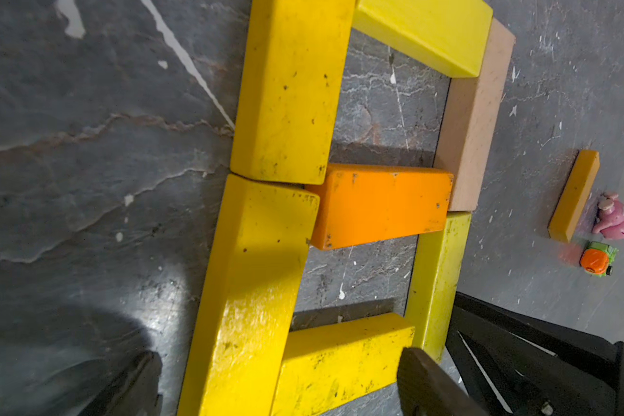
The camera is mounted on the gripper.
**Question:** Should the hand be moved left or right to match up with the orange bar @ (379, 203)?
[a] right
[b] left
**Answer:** a

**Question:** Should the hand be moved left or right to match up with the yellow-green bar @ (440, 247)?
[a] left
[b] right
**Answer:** b

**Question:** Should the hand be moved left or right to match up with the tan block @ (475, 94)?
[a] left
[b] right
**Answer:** b

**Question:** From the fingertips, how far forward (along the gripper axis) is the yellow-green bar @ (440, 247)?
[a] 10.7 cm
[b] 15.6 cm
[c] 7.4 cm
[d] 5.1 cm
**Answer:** c

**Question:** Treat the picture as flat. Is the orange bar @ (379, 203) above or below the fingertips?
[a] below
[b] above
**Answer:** b

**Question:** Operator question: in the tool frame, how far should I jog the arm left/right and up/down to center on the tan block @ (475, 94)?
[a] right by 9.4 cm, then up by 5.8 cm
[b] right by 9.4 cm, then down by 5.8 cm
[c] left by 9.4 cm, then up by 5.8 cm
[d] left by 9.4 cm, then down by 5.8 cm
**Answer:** a

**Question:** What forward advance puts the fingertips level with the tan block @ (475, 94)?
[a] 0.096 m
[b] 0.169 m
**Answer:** a

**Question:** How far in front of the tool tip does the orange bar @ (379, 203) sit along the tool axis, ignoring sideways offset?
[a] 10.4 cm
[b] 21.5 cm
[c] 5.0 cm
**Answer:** c

